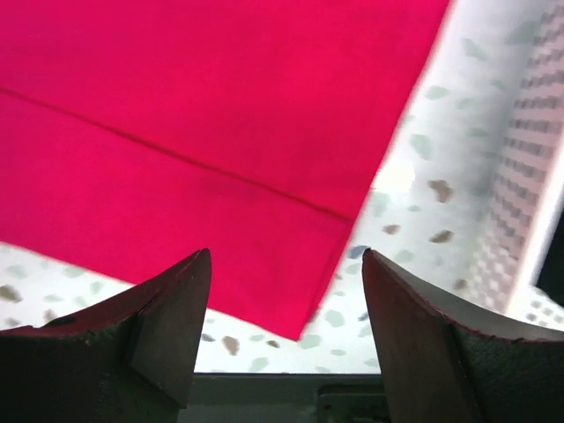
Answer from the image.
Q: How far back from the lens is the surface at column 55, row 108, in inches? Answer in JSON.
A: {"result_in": 8.8}
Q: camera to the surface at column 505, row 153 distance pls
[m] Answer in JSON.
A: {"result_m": 0.219}
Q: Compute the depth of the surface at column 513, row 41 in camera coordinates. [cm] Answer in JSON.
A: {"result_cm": 20.6}
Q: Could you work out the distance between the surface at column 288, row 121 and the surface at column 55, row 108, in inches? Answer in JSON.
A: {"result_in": 6.0}
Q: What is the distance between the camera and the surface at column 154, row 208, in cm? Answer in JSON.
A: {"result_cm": 24.6}
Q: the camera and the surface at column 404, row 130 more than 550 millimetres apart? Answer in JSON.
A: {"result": false}
